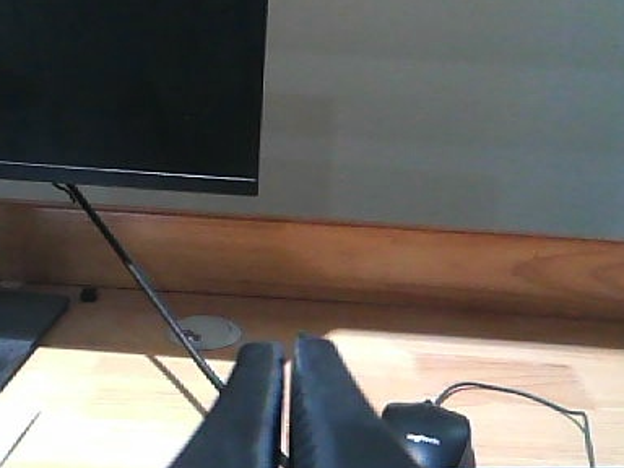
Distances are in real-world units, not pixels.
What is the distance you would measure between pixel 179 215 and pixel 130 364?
180mm

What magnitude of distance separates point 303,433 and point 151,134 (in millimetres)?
501

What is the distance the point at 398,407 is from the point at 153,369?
20.6cm

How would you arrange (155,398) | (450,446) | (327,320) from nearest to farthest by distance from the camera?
1. (450,446)
2. (155,398)
3. (327,320)

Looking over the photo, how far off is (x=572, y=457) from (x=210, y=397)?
0.264 m

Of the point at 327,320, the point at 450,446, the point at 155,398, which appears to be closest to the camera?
the point at 450,446

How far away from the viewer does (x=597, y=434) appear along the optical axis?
61.0 centimetres

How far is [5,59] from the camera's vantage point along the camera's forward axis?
56.4 cm

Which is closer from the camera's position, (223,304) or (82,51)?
(82,51)

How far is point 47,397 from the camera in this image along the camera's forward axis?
0.599m

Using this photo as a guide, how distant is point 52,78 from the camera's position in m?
0.567

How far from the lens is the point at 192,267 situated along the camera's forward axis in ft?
2.611

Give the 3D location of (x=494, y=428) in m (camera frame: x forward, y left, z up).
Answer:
(0.608, -0.135, -0.144)

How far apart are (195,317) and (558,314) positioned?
0.354 metres

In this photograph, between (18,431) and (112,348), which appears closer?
(18,431)

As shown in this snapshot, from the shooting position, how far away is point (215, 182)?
583mm

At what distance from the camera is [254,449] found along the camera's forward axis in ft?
0.283

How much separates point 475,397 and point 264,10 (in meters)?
0.341

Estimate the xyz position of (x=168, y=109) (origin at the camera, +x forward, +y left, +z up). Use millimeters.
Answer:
(571, 103, 89)

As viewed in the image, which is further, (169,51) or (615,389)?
(615,389)

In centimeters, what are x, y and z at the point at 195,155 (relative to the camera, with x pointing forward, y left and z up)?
(57.9, 8.4, 5.7)

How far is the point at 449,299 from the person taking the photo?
31.65 inches

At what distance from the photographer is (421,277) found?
31.41 inches
